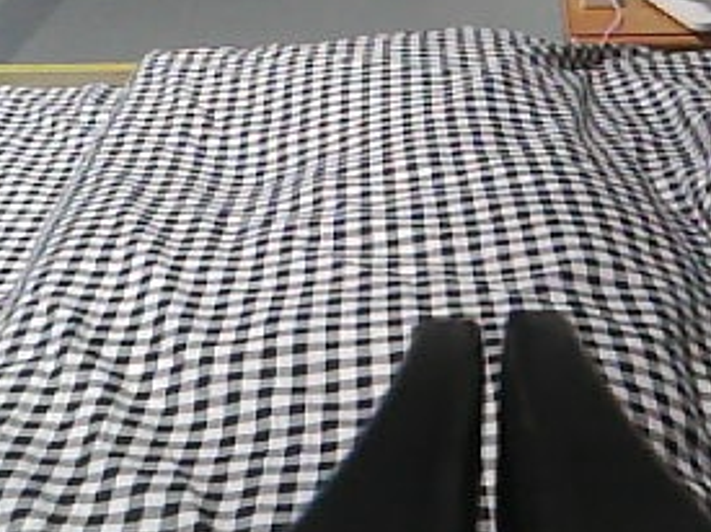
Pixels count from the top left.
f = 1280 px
<question>i need the depth for the spot at pixel (523, 96)
Measure in meters. Roughly is fine.</question>
<answer>The distance between the lens and the spot at pixel (523, 96) is 1.24m.</answer>
<question>Of the spot at pixel (634, 515) and the spot at pixel (350, 205), is the latter farther from the camera? True or false?</question>
<answer>True.</answer>
<question>What's the depth of the spot at pixel (489, 337) in this frame? Measure in meters. Roughly is fine.</question>
<answer>The range from the camera to the spot at pixel (489, 337) is 0.11m.</answer>
<question>Tell me the distance between the spot at pixel (489, 337) and the spot at pixel (634, 515). Measure in meters. Roughly is fine.</question>
<answer>A string stretched from the spot at pixel (489, 337) to the spot at pixel (634, 515) would measure 0.03m.</answer>
<question>Need depth of the spot at pixel (210, 215) from the camera. Measure in meters. Roughly is fine.</question>
<answer>The spot at pixel (210, 215) lies at roughly 1.10m from the camera.</answer>
<question>distance camera the spot at pixel (389, 223)
Measure in meters. Roughly is fine.</question>
<answer>The image puts the spot at pixel (389, 223) at a depth of 1.03m.</answer>
